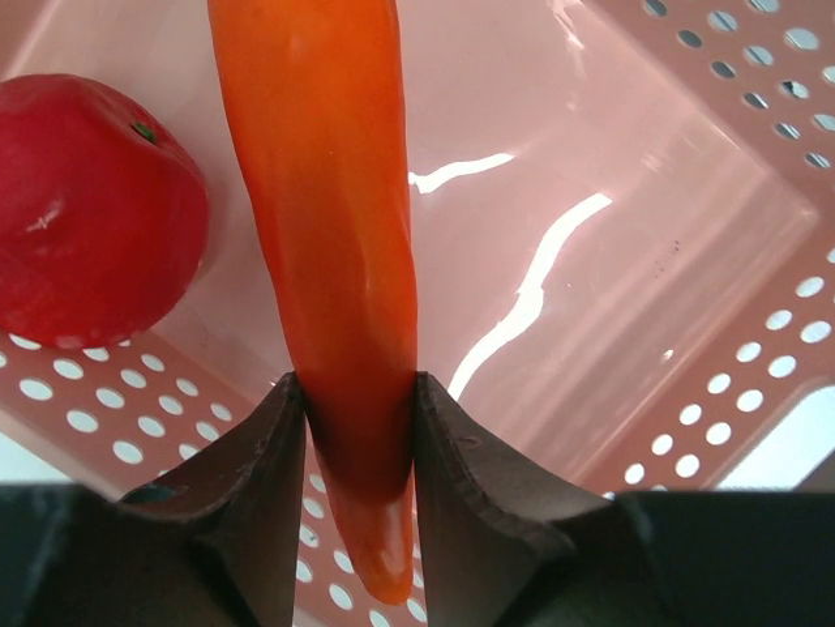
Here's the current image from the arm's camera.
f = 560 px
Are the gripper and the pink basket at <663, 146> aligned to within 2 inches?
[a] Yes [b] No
[b]
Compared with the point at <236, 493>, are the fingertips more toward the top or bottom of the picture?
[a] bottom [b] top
[b]
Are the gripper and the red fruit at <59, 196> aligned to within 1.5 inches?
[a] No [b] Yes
[a]
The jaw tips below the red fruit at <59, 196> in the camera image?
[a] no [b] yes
[b]
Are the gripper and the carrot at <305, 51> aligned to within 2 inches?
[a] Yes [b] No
[b]
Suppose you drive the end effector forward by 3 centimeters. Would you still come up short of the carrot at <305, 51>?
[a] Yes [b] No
[b]
